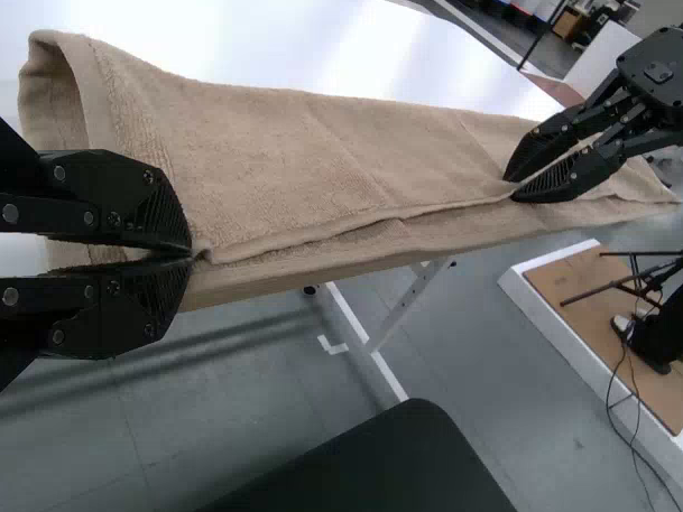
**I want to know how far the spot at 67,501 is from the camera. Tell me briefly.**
Around 77.2 cm.

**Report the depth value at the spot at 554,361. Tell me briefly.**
I'd estimate 160.9 cm.

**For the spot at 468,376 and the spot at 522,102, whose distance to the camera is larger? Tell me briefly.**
I'd go with the spot at 468,376.

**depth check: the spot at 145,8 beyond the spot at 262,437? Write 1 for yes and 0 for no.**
0

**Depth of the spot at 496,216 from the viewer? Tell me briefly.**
Its depth is about 38.1 cm.

